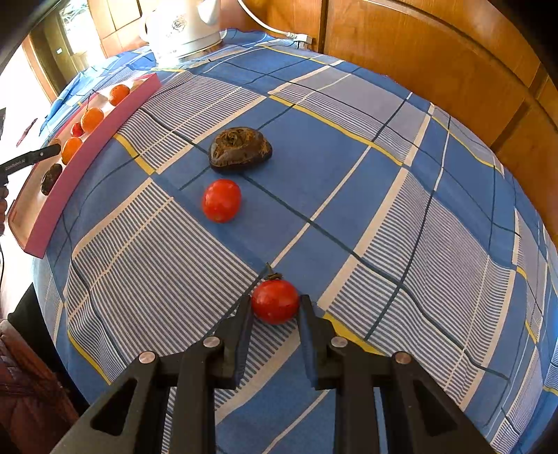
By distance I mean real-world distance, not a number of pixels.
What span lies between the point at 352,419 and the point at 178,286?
123mm

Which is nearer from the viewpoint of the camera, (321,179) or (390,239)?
(390,239)

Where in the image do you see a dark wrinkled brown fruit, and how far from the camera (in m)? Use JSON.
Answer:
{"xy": [240, 150], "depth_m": 0.145}

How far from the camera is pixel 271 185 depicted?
15.9 centimetres

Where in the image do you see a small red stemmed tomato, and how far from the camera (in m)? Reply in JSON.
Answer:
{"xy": [275, 301], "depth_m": 0.106}

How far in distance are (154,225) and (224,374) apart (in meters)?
0.124

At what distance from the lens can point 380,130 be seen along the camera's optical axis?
18.6cm

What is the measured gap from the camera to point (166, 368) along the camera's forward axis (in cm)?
6.4

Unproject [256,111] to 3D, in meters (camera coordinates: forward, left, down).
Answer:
(0.195, 0.020, -0.140)

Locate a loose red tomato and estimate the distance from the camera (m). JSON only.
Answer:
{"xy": [221, 200], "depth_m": 0.131}

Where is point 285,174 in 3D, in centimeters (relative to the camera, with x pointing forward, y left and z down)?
(16.3, -0.8, -5.4)

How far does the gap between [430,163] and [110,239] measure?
0.312m

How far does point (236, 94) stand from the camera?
20.9cm

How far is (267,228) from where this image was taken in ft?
0.478

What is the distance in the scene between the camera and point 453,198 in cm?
15.7

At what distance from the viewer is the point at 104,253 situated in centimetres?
13.3

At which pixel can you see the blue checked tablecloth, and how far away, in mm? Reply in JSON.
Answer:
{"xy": [348, 140], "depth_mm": 178}

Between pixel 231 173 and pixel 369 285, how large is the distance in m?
0.132

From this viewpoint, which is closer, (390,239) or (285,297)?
(285,297)

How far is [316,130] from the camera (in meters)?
0.183

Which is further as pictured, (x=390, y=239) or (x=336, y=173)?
(x=336, y=173)
